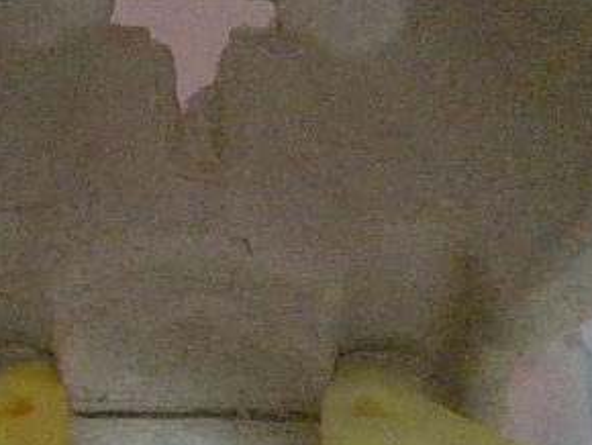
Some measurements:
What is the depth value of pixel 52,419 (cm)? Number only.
7.8
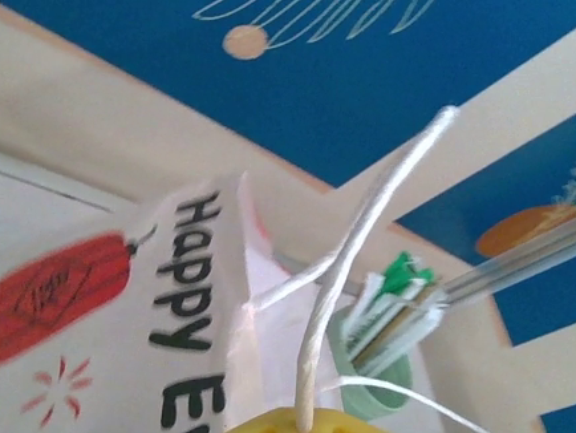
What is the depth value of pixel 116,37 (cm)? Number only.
42.5
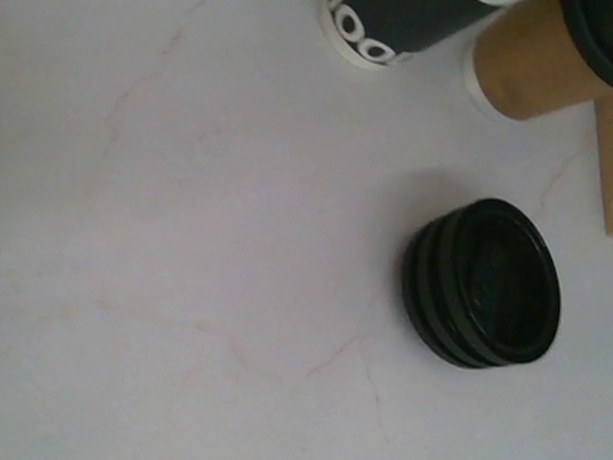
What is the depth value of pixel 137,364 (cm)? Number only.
26.0
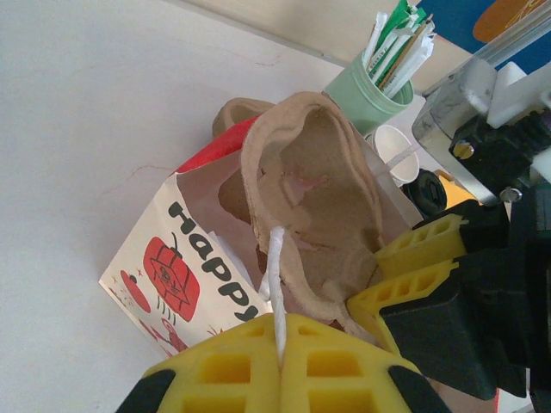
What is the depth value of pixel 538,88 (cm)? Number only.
8.7
